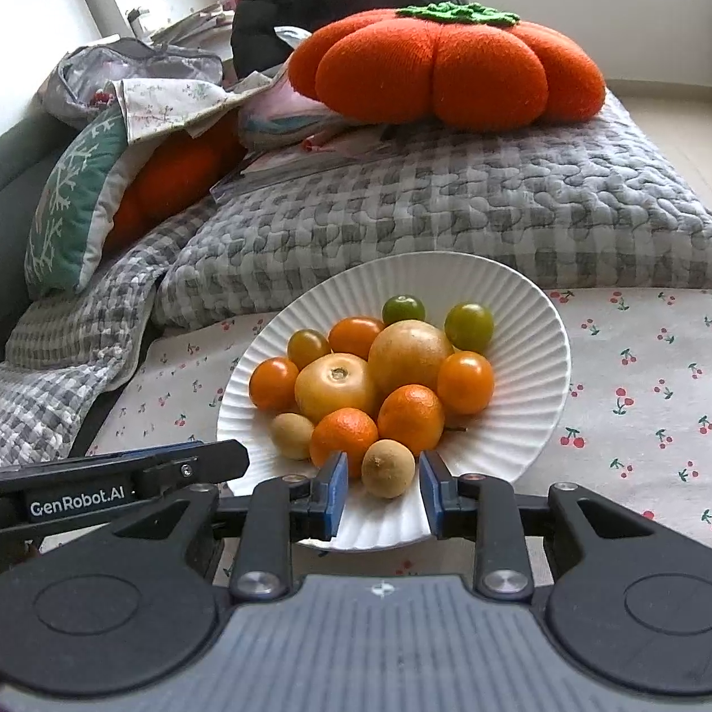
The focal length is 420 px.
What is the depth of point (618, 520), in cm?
7.1
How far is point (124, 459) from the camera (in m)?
0.113
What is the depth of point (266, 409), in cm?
25.4
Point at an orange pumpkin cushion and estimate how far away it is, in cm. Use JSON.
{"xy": [473, 66], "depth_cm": 29.5}
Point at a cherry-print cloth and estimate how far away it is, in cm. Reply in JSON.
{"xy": [699, 418], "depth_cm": 19.1}
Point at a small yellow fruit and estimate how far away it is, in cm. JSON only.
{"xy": [389, 464], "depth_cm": 18.7}
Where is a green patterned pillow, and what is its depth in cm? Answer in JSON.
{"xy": [84, 189], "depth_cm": 41.3}
